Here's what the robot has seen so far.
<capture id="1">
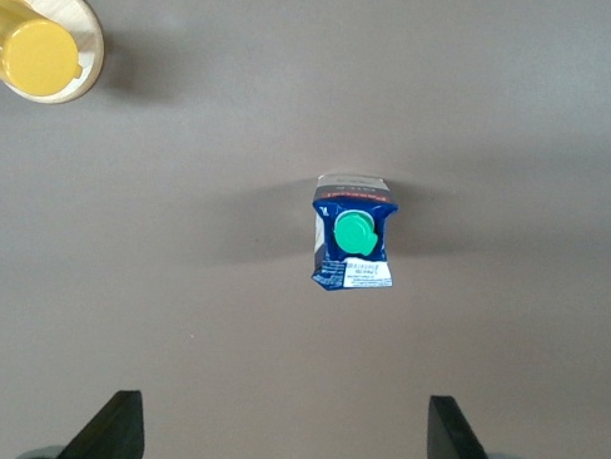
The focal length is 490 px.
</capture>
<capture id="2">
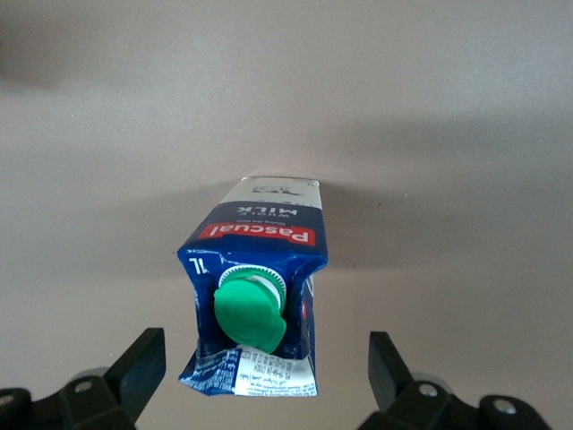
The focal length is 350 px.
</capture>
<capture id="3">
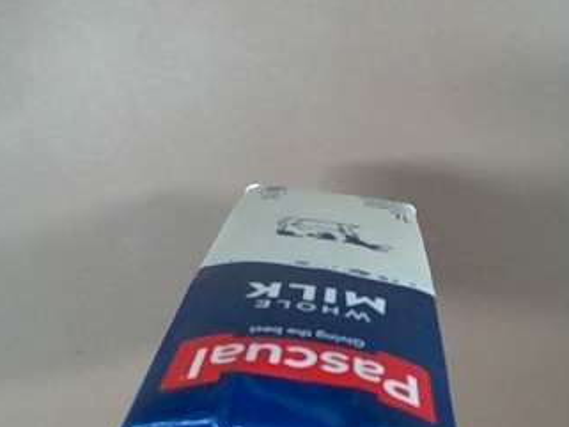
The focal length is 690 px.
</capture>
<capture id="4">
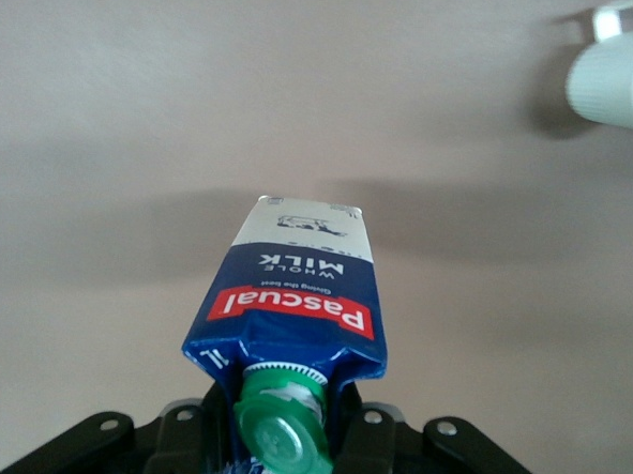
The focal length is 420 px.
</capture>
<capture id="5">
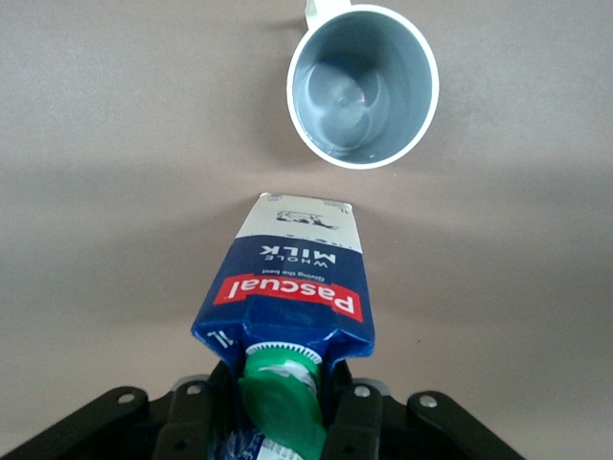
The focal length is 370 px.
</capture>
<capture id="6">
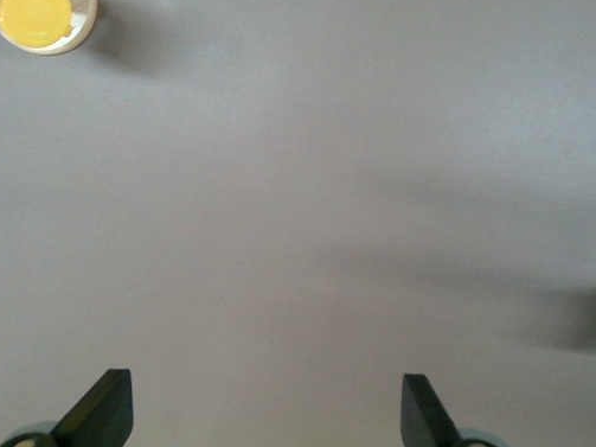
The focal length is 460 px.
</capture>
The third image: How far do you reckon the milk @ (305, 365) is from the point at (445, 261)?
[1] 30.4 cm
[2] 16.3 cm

1

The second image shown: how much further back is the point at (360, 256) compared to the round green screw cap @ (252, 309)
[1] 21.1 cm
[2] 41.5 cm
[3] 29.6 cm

1

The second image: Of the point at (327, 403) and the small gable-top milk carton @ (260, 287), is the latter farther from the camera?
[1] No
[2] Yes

1

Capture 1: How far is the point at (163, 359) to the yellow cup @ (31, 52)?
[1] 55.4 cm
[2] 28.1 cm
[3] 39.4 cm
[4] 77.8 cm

3

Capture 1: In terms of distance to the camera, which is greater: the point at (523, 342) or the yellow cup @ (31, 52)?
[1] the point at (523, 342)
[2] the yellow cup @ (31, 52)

1

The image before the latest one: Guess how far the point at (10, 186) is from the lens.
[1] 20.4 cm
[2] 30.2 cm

2

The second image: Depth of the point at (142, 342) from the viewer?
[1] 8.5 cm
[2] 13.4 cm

2

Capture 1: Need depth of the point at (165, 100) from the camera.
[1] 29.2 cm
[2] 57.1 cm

2

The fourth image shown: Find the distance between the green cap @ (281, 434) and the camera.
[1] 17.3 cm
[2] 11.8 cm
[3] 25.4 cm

2

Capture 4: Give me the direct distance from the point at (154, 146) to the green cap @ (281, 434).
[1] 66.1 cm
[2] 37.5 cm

2

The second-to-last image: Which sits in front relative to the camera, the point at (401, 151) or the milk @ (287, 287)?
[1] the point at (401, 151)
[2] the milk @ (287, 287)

2

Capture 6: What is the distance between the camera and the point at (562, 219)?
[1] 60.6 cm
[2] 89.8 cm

1

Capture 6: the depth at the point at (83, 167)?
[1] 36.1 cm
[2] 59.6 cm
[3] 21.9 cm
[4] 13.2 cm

2

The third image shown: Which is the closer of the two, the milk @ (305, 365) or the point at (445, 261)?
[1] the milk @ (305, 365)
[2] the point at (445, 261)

1

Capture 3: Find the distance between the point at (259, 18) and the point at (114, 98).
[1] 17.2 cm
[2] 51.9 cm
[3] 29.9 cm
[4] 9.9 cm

4

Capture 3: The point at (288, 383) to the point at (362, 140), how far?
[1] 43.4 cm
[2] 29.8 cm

2

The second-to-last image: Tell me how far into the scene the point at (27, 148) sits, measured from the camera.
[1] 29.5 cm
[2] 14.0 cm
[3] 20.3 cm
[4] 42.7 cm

1

